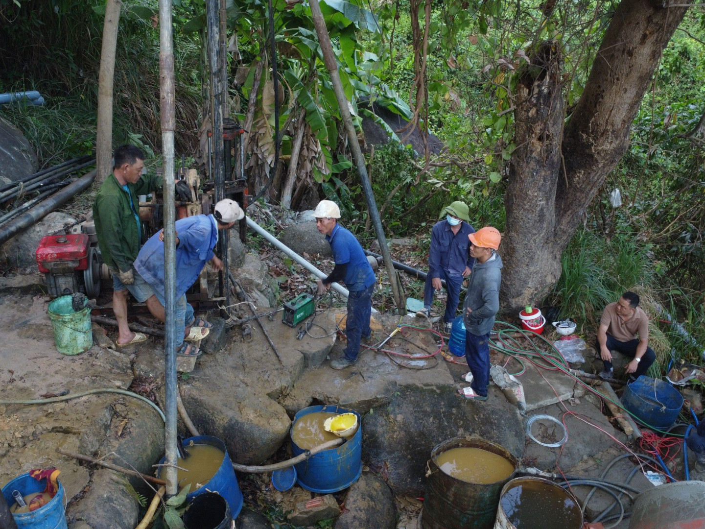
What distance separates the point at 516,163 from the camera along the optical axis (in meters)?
6.10

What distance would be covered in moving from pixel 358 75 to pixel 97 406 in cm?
645

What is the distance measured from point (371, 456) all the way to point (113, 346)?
2.64m

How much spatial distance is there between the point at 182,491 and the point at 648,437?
4677mm

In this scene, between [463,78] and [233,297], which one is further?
[463,78]

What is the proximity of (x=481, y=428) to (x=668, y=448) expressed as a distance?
2.10 metres

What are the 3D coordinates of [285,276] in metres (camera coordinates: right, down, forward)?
(-0.97, 0.18, 7.48)

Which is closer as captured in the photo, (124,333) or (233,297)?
(124,333)

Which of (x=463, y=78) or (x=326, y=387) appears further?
(x=463, y=78)

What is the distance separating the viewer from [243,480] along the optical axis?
469cm

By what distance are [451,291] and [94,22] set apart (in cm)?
712

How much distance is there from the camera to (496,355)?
19.8 ft

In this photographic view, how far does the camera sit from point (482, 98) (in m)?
6.86

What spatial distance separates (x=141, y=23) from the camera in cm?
871

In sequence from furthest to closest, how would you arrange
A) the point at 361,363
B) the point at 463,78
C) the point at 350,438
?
the point at 463,78
the point at 361,363
the point at 350,438

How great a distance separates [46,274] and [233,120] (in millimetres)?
2232

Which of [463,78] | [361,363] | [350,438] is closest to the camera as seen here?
[350,438]

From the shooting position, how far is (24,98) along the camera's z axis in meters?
7.57

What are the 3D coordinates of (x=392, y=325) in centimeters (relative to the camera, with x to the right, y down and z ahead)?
(47, 73, 616)

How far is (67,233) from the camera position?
567cm

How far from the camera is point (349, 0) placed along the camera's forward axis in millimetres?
6703

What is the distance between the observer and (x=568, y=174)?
246 inches

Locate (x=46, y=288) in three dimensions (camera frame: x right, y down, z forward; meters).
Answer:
(-3.12, 0.24, 5.30)
